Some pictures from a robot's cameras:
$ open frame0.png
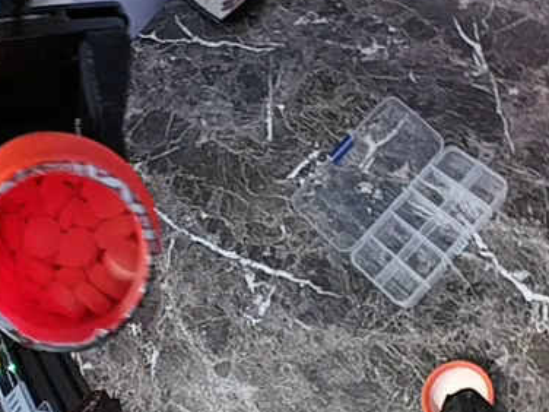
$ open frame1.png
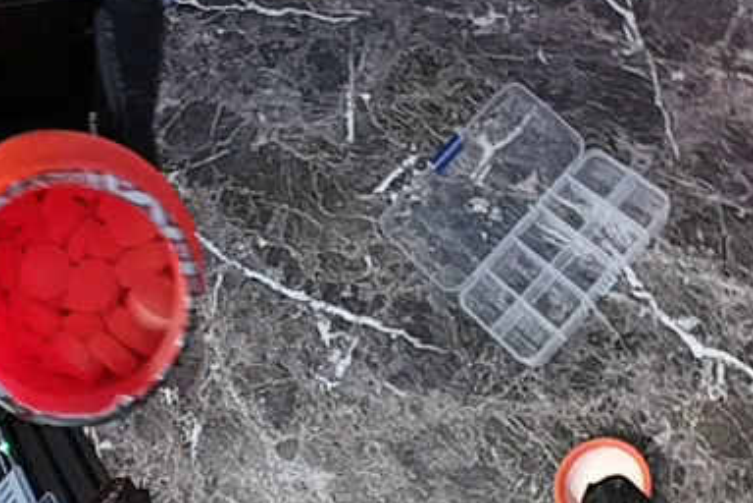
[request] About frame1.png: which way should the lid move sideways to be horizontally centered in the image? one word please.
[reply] Left
